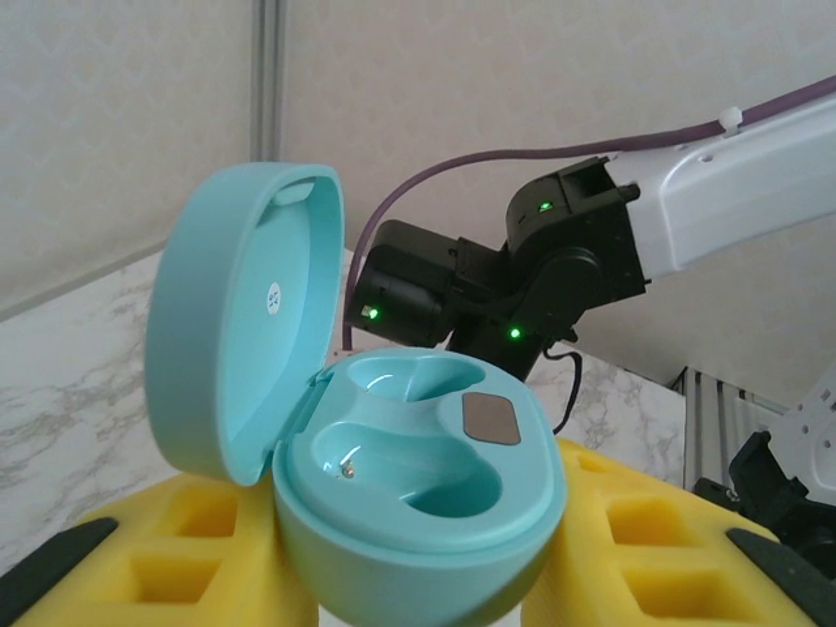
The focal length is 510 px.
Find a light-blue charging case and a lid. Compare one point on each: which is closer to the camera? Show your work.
Light-blue charging case: at (416, 521), depth: about 5.9 cm
Lid: at (271, 225), depth: about 8.4 cm
Compare the depths: 5.9 < 8.4
Closer: light-blue charging case
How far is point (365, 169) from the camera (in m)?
0.797
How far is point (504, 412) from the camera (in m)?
0.082
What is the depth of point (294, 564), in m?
0.066
